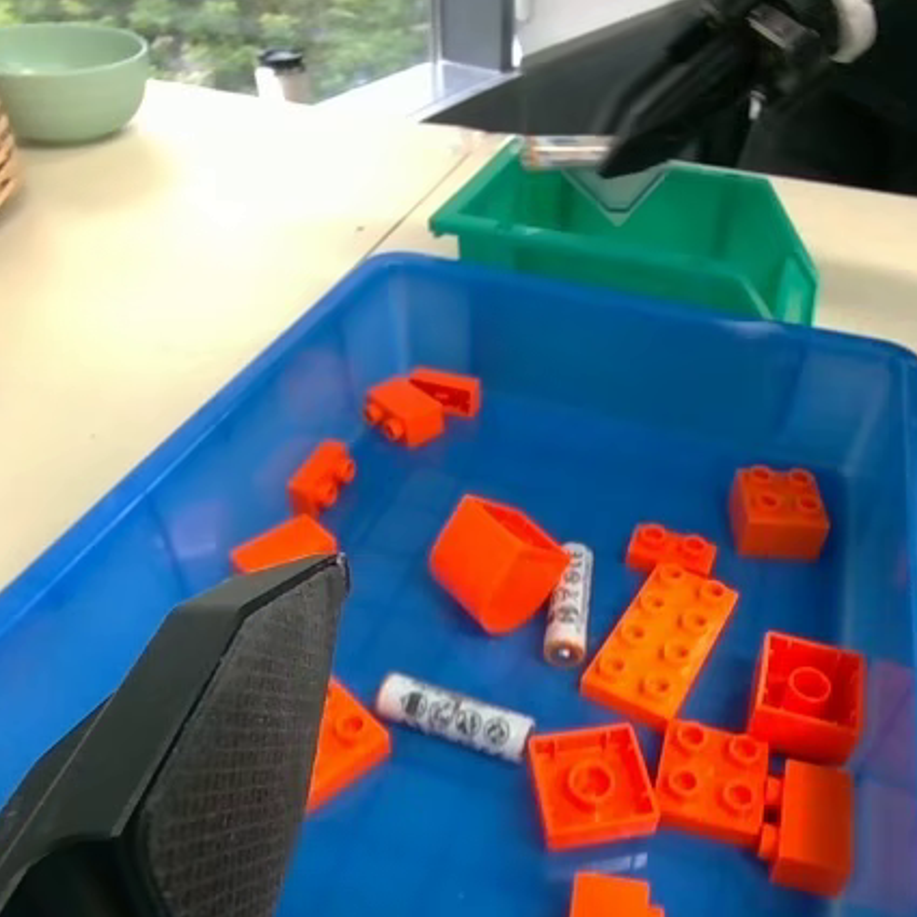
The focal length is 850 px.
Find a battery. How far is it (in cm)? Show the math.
Position in the image: (447, 715)
Edge pixels: (378, 691), (525, 741)
Size in pixels = √((525 − 378)² + (741 − 691)²) = 155 px
Actual size ≈ 4.7 cm
Depth = focal length × actual size / size in pixels = 850 × 4.7 / 155 = 25.8 cm
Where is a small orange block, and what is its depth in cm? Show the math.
Position in the image: (592, 782)
Edge pixels: (583, 730), (603, 842)
Size in pixels = √((603 − 583)² + (842 − 730)²) = 114 px
Actual size ≈ 3.1 cm
Depth = focal length × actual size / size in pixels = 850 × 3.1 / 114 = 23.1 cm
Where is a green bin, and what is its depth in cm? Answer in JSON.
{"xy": [706, 240], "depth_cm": 44.3}
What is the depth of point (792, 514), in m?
0.304
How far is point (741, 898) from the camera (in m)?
0.216
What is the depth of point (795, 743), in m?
0.238
